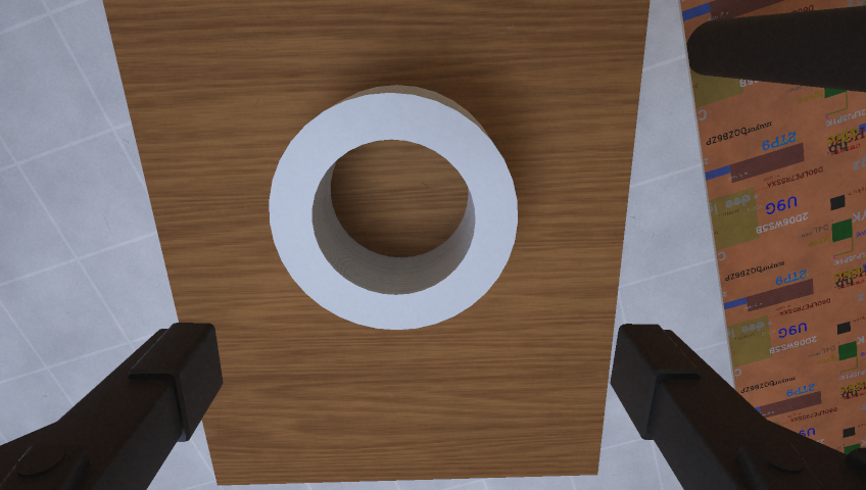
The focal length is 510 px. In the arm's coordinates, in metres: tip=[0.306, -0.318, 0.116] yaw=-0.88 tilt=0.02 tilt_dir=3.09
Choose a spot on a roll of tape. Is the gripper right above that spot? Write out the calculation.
Roll of tape: pixel (369, 273)
Spot straight below the gripper: (425, 154)
Error right in the image ≈ -0.029 m
Error up in the image ≈ -0.057 m
Image right, in the arm's axes = (cos(yaw), sin(yaw)) = (cos(-0.88), sin(-0.88)) = (0.637, -0.771)
Image up, in the arm's axes = (-sin(yaw), cos(yaw)) = (0.771, 0.637)
Move = error right · image right + error up · image up = -0.029 · (0.637, -0.771) + (-0.057) · (0.771, 0.637) = (-0.062, -0.014) m
New position = tip + move = (0.306, -0.318) + (-0.062, -0.014) = (0.244, -0.332) m
Distance to move = √((-0.062)² + (-0.014)²) = 0.064 m
Lined up (within 0.02 m)? 0.064 ≥ 0.02, so no
